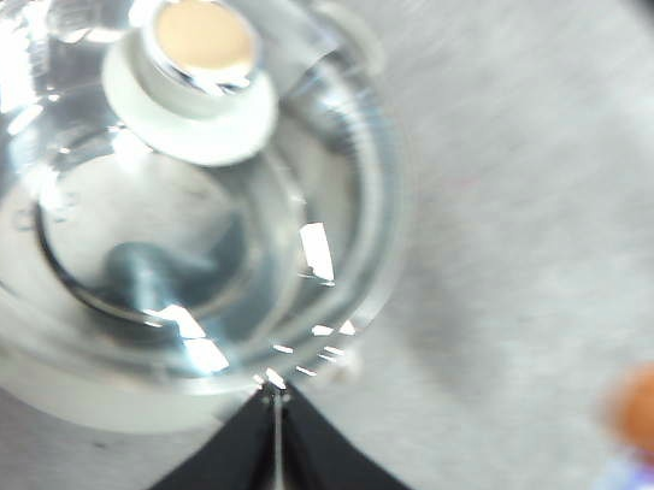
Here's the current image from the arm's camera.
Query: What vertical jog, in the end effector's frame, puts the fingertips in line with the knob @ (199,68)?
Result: Up by 7.7 centimeters
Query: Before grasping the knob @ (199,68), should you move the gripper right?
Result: No
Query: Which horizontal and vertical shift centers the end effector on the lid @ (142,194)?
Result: Left by 9.1 centimeters, up by 0.3 centimeters
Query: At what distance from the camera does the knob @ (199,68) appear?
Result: 19.9 centimeters
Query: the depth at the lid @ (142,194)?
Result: 36.4 centimeters
